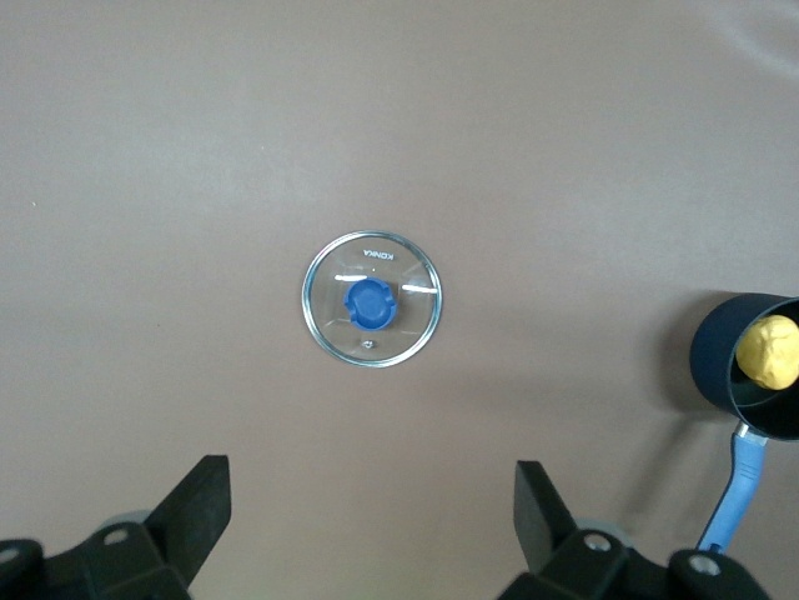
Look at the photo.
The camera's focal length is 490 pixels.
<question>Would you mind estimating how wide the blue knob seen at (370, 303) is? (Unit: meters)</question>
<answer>0.05</answer>
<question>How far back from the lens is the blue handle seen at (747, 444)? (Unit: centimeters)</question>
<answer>56</answer>
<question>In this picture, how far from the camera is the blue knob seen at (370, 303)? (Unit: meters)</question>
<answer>0.55</answer>
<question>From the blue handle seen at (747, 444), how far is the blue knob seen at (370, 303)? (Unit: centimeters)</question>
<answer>47</answer>
